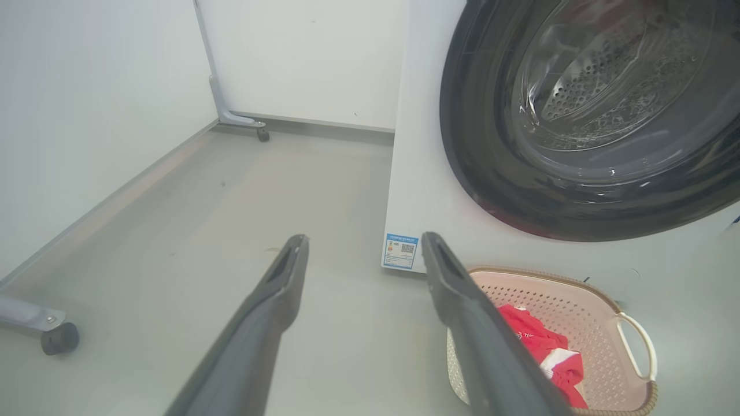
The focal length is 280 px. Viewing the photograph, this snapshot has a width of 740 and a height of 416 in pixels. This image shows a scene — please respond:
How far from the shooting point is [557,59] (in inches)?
14.73

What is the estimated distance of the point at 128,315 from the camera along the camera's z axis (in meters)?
0.609

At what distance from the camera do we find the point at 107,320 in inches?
23.50

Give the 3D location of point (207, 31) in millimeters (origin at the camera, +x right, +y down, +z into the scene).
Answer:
(-619, -725, 1041)

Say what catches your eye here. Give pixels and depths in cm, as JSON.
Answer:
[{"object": "basket", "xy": [555, 289], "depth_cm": 54.6}]

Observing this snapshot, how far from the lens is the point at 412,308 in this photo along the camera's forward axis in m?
0.651

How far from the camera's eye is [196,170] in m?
1.052

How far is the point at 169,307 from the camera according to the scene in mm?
630

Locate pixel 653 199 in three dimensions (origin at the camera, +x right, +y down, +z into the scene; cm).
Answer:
(40.2, -3.2, 38.5)

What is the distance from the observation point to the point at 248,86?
46.25 inches

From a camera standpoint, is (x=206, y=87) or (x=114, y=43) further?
(x=206, y=87)

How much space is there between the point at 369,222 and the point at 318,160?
16.53 inches

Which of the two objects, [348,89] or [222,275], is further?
[348,89]

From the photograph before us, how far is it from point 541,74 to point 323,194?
28.14 inches

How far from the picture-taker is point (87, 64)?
2.178 ft

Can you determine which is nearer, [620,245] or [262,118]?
[620,245]

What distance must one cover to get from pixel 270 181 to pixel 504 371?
3.449 feet

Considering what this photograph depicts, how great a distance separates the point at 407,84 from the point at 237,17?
3.154 feet
